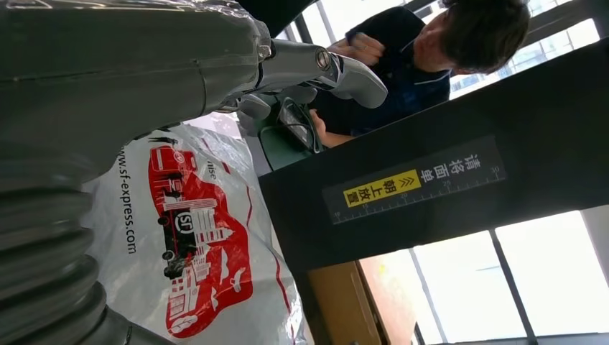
Estimate depth: point 507,123.
a. 30 centimetres
b. 20 centimetres
c. 47 centimetres

a

distance from camera to point 297,212?
a. 70 centimetres
b. 42 centimetres
c. 25 centimetres

b

Which of point 518,93 and point 306,257 is at the front, depth-wise?
a. point 518,93
b. point 306,257

a

depth from camera for point 560,70
a. 28 centimetres
b. 46 centimetres

a

